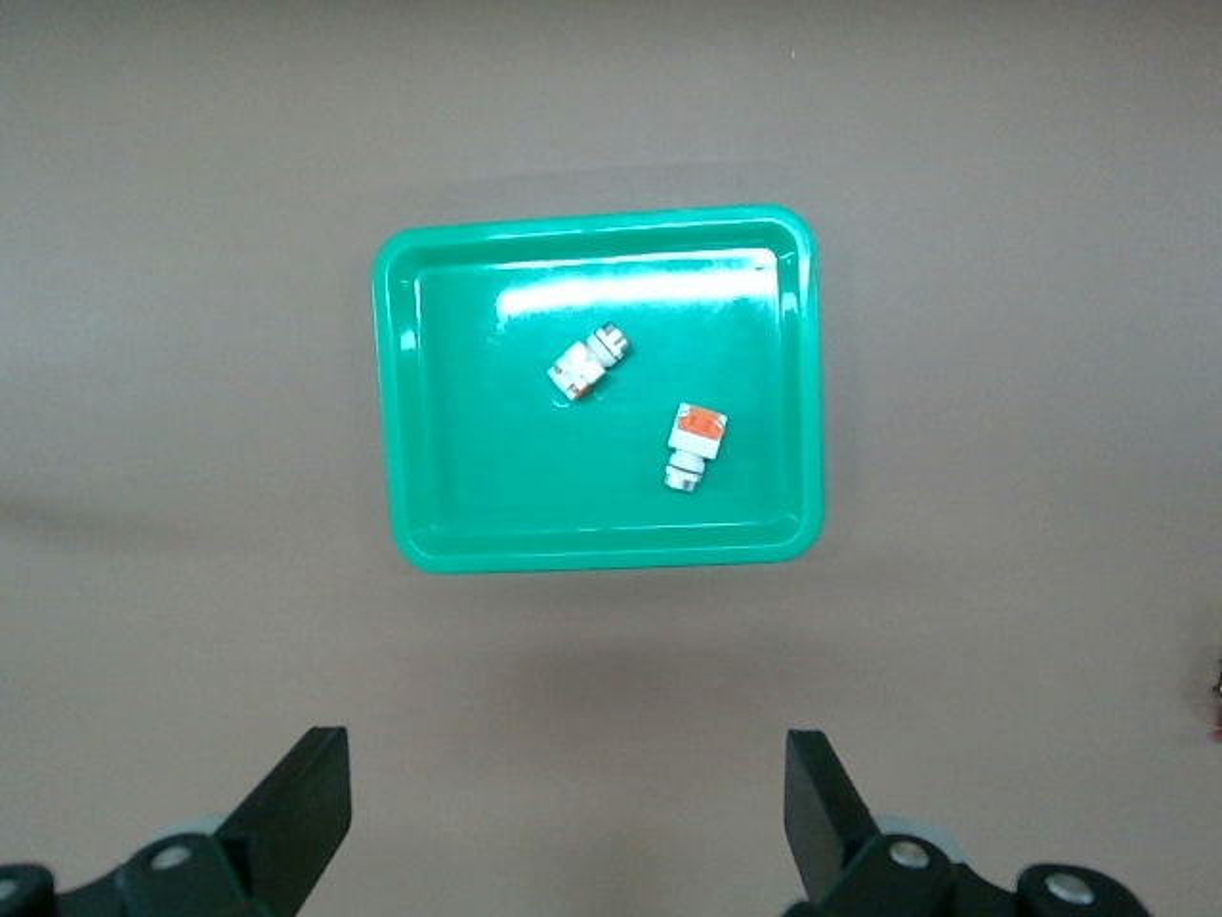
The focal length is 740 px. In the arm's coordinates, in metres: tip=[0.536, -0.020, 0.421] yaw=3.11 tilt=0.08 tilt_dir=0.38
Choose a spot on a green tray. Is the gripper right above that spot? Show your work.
Green tray: pixel (510, 476)
Going straight down, the gripper lands at: (646, 479)
Gap right in the image ≈ -0.108 m
Gap up in the image ≈ 0.005 m
Image right, in the arm's axes = (cos(yaw), sin(yaw)) = (cos(3.11), sin(3.11)) = (-1.000, 0.032)
Image up, in the arm's axes = (-sin(yaw), cos(yaw)) = (-0.032, -1.000)
Move = gap right × image right + gap up × image up = -0.108 × (-1.000, 0.032) + 0.005 × (-0.032, -1.000) = (0.108, -0.008) m
Goal = tip + move = (0.536, -0.020) + (0.108, -0.008) = (0.644, -0.028) m
Length of the move = √(0.108² + (-0.008)²) = 0.108 m
Lined up (within 0.02 m)? 0.108 ≥ 0.02, so no
